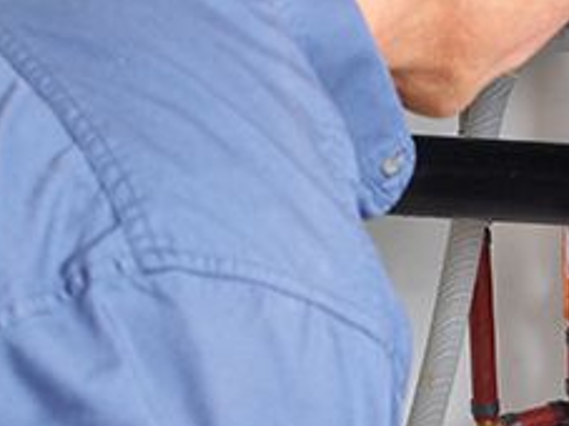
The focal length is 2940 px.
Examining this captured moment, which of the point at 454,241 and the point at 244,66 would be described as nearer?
the point at 244,66

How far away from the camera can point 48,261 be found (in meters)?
0.90

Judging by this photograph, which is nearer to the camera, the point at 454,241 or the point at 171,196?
the point at 171,196

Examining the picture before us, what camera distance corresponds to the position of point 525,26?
3.94 ft

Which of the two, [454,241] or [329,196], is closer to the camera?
[329,196]

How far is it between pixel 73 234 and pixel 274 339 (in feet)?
0.24

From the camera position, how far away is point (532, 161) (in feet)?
5.23

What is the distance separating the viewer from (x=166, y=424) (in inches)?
35.8

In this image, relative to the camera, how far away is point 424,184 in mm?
1598

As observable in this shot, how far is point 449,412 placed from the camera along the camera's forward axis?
2148mm

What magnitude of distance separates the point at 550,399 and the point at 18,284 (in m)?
1.26

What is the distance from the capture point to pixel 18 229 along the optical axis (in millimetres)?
902

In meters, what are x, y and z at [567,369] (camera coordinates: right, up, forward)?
(0.19, -0.11, 1.98)

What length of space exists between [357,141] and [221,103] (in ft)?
0.46

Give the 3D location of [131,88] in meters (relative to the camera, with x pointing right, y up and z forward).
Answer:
(-0.05, 0.04, 0.94)

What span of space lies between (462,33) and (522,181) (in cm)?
41

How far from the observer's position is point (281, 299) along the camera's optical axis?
93 cm

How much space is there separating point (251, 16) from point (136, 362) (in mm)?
158

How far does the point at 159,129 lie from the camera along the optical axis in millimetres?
930

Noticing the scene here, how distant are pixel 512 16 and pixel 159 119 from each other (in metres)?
0.29

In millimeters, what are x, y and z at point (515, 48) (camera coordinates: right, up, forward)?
(96, 69, 1222)
